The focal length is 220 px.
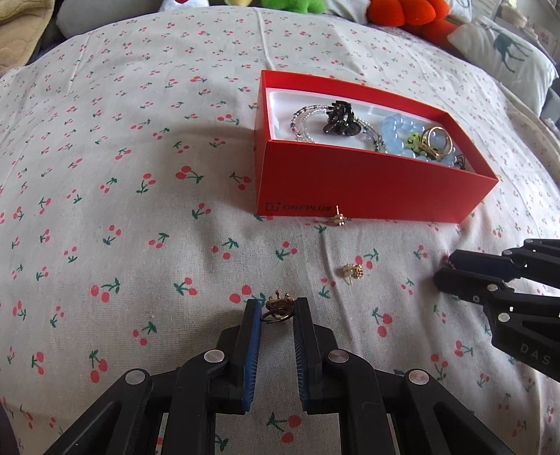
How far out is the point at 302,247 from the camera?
15.0cm

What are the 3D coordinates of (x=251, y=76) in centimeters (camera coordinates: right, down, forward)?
(-3.2, -18.1, 25.0)

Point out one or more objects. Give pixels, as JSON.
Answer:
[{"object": "gold crown ring", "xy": [278, 308]}]

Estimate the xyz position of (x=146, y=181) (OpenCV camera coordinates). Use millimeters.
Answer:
(-91, -37, 155)

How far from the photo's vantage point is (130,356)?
0.336 feet

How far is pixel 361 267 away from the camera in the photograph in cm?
15.1

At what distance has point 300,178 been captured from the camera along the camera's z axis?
0.136 meters

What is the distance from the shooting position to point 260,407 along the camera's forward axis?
3.93 inches

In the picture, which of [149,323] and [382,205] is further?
[382,205]

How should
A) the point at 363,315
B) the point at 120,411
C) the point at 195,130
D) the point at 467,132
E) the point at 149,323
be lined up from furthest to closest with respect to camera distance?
1. the point at 467,132
2. the point at 195,130
3. the point at 363,315
4. the point at 149,323
5. the point at 120,411

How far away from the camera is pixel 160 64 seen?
25.5 centimetres

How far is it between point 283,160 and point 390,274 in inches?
3.77

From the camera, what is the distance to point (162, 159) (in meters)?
0.167

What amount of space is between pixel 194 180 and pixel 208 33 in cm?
30.5

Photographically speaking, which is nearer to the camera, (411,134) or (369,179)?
(369,179)

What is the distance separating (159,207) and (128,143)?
0.081 metres

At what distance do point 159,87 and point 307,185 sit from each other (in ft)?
0.703

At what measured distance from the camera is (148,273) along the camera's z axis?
0.125 meters
